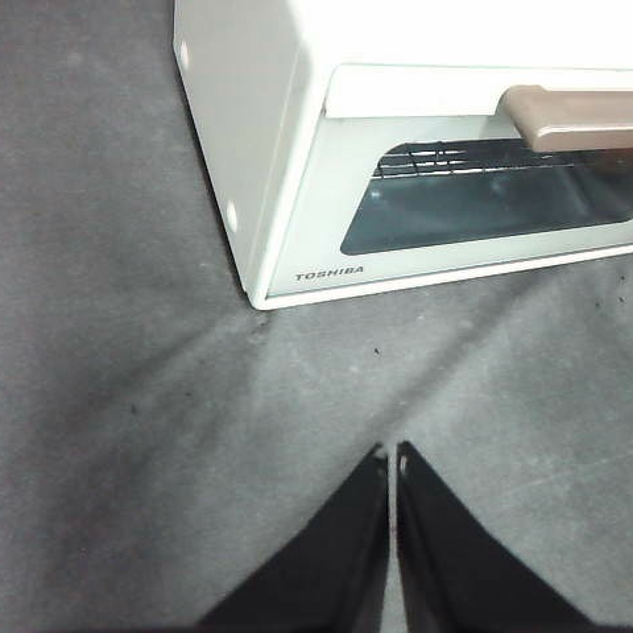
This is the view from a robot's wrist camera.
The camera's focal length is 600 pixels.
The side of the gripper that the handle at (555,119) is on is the right.
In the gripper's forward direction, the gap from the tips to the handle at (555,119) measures 138 millimetres.
